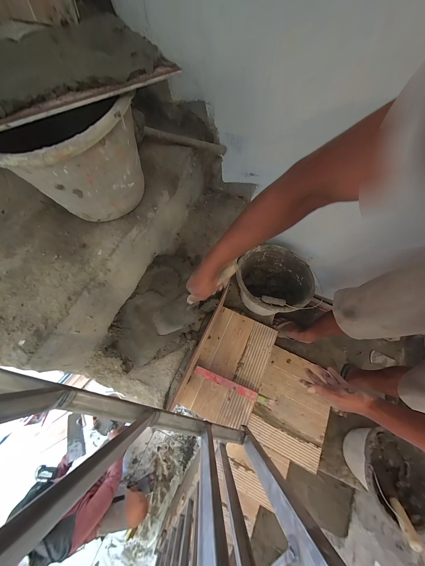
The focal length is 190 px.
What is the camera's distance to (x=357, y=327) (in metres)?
0.625

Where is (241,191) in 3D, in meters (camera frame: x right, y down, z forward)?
(0.105, -0.335, 0.705)

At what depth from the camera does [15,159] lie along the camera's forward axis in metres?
0.258

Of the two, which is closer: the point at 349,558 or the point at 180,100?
the point at 180,100

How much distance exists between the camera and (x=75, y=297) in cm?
38.6

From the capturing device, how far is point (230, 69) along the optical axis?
1.422 ft

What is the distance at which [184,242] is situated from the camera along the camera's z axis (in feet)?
2.335

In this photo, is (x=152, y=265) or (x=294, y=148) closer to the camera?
(x=294, y=148)

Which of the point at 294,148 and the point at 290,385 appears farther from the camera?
the point at 290,385

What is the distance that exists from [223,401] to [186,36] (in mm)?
960

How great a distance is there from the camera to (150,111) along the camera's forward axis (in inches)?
22.44

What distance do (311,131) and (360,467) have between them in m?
1.175

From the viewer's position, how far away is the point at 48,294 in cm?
37.7

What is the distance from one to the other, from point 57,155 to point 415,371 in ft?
3.325

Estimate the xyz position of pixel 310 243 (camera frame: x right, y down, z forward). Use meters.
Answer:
(0.412, -0.164, 0.807)

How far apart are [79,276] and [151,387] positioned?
13.50 inches

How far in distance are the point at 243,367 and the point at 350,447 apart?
0.620 meters

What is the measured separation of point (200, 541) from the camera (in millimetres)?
187

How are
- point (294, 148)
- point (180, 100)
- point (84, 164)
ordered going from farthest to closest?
point (180, 100) > point (294, 148) > point (84, 164)

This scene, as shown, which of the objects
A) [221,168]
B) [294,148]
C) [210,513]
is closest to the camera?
[210,513]

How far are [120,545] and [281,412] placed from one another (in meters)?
1.865

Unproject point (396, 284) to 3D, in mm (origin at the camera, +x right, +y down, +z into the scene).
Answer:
(499, 5, 523)

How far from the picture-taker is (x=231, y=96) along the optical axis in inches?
21.58
